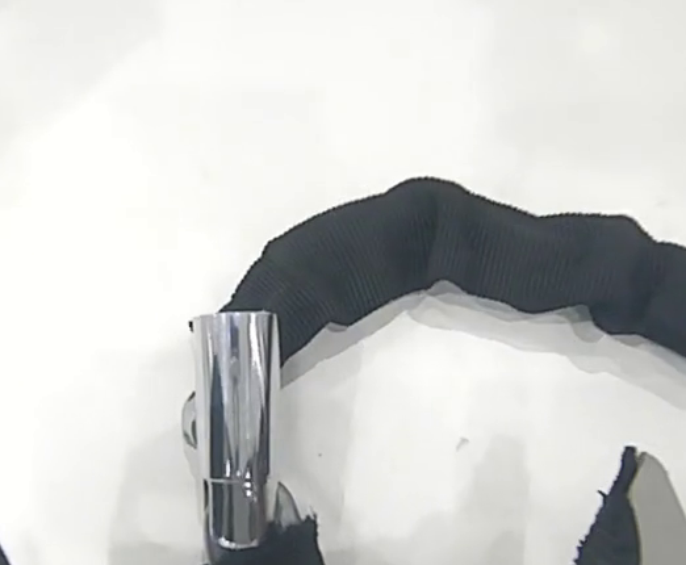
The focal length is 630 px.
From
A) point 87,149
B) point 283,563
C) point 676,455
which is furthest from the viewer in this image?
point 87,149

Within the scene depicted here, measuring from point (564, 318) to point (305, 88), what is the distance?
0.105m

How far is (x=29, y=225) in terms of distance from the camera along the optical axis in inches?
7.42

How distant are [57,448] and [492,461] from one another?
11.5 centimetres

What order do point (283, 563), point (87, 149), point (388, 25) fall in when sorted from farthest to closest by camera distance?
point (388, 25) > point (87, 149) > point (283, 563)

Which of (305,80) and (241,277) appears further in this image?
(305,80)

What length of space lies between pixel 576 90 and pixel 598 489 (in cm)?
12.0

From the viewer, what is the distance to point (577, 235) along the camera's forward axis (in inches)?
6.60

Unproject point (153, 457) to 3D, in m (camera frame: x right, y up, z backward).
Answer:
(-0.050, -0.045, -0.158)

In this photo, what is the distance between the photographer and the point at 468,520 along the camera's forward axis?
5.98 inches

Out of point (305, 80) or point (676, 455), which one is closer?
point (676, 455)

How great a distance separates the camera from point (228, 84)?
0.693ft

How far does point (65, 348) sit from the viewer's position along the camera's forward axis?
0.562 ft

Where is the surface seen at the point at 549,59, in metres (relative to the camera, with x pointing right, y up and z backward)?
(0.063, 0.067, -0.215)

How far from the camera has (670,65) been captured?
0.214 metres

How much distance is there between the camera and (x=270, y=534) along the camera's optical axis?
0.126 meters

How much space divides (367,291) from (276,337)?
1.47 inches

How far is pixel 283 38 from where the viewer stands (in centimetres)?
21.9

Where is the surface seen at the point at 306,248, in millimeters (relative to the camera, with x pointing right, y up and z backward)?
(-9, 8, -167)

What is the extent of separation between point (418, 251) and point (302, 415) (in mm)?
51

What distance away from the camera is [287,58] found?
216mm

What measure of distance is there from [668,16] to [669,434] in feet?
0.444

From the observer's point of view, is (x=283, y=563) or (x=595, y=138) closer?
(x=283, y=563)
